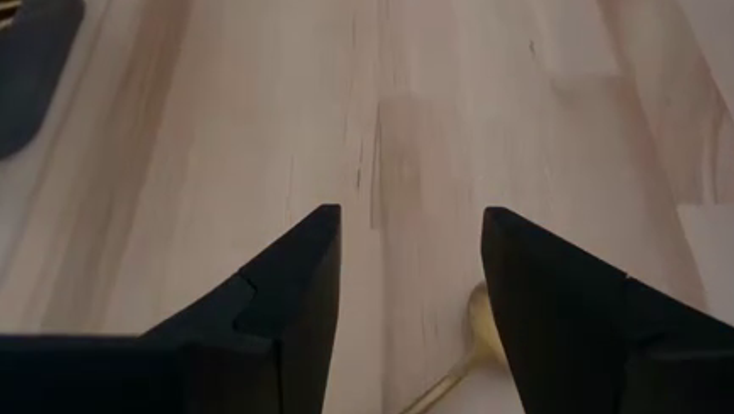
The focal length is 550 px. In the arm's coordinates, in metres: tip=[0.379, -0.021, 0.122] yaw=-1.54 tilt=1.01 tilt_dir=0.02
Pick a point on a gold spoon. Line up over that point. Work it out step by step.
Gold spoon: at (477, 331)
Where the gripper would land: (394, 396)
Gap right in the picture ≈ 0.033 m
Gap up in the picture ≈ 0.022 m
Picture right, in the arm's axes = (cos(yaw), sin(yaw)) = (cos(-1.54), sin(-1.54)) = (0.031, -1.000)
Picture up, in the arm's axes = (-sin(yaw), cos(yaw)) = (1.000, 0.031)
Move = gap right · picture right + gap up · picture up = 0.033 · (0.031, -1.000) + 0.022 · (1.000, 0.031) = (0.023, -0.032) m
New position = tip + move = (0.379, -0.021) + (0.023, -0.032) = (0.402, -0.053) m
Length of the move = √(0.023² + (-0.032)²) = 0.039 m
Lined up already (within 0.02 m)? 0.039 ≥ 0.02, so no
